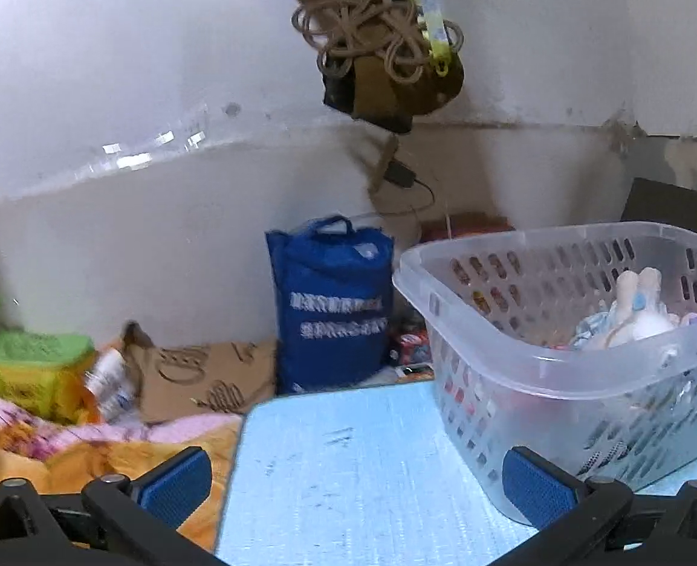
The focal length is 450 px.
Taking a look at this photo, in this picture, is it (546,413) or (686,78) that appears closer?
(546,413)

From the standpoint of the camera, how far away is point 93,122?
2.717 ft

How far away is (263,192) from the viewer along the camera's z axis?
0.975 meters

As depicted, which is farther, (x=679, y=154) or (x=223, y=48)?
(x=679, y=154)

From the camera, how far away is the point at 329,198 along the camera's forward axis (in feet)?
3.341

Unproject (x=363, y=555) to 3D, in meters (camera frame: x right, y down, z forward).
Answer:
(0.008, 0.153, 0.222)

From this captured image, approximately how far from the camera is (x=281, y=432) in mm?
340

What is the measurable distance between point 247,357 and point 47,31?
36.18 inches

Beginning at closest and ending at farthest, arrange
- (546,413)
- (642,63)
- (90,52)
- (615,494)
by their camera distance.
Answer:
(615,494)
(546,413)
(90,52)
(642,63)

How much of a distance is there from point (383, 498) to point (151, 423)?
2.445ft

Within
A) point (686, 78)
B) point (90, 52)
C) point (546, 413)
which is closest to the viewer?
point (546, 413)

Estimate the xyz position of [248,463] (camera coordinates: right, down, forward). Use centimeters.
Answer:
(-7.5, 13.1, 30.8)

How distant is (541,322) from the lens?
1.146 feet

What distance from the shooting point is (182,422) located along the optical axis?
0.784m

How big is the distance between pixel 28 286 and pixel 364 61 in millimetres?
877

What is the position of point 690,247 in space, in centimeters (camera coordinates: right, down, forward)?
(30.5, -4.4, 32.0)

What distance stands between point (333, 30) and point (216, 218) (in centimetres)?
47.0

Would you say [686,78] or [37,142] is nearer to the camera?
[37,142]

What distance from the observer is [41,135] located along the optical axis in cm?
79.5

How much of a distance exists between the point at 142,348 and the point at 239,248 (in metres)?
0.326

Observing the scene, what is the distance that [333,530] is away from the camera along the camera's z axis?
0.799ft

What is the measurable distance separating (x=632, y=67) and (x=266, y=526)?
156.8cm

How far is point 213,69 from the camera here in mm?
873
